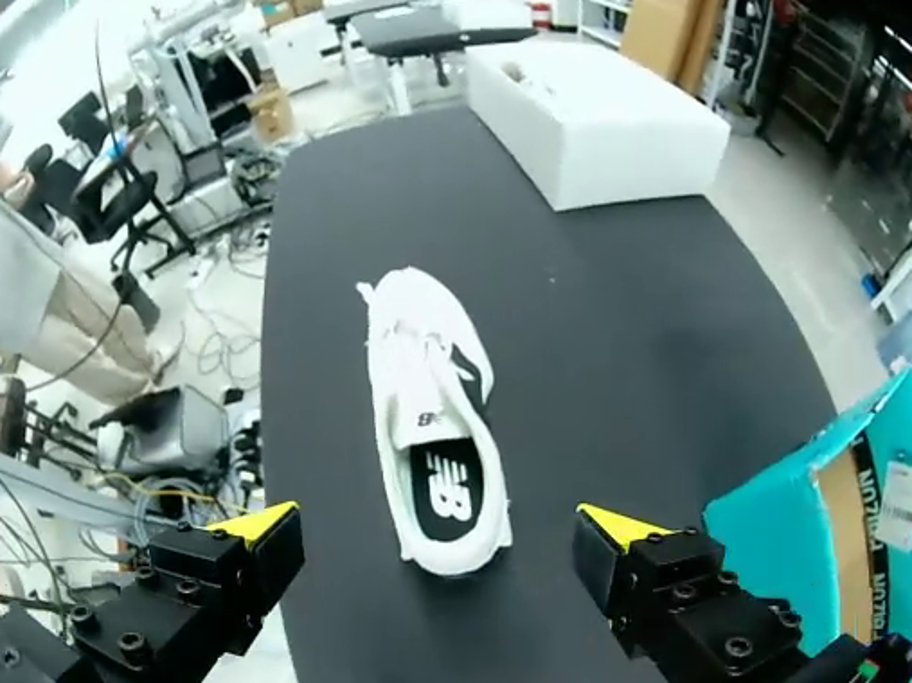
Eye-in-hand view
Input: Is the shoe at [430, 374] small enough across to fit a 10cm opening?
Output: Yep.
